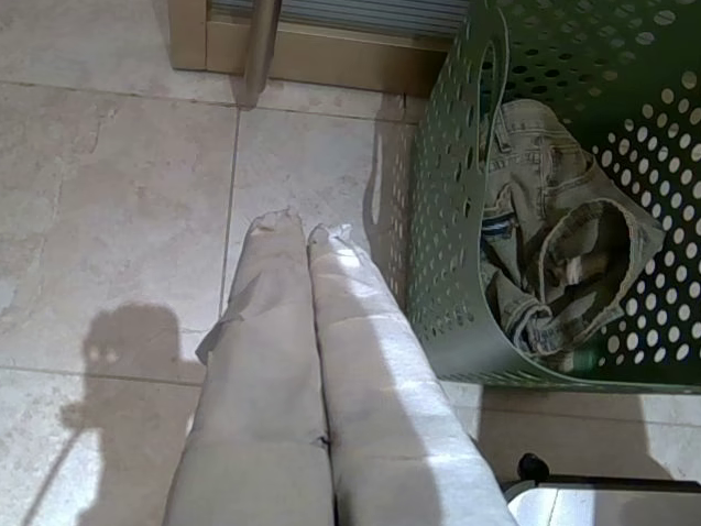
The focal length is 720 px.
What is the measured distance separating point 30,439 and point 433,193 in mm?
494

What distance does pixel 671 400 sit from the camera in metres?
0.876

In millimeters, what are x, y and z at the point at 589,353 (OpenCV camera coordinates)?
(254, 99, 823)

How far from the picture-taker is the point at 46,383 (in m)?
0.743

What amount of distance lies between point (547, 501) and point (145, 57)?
0.666 meters

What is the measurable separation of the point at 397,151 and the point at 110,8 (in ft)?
1.323

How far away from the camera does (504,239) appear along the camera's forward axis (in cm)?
81.2

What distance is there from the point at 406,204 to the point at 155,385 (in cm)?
36.5

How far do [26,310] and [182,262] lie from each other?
0.184 meters

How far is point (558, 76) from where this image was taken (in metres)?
0.829

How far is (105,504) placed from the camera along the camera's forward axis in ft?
2.377

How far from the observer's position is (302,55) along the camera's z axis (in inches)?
33.03

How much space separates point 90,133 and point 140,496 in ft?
1.399

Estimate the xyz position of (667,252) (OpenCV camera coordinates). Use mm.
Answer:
(309, -10, 764)

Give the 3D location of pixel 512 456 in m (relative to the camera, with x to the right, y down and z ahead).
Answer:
(0.174, 0.214, 0.823)

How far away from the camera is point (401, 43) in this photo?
32.04 inches

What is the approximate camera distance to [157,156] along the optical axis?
836 mm

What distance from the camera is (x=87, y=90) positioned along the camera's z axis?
2.746 feet
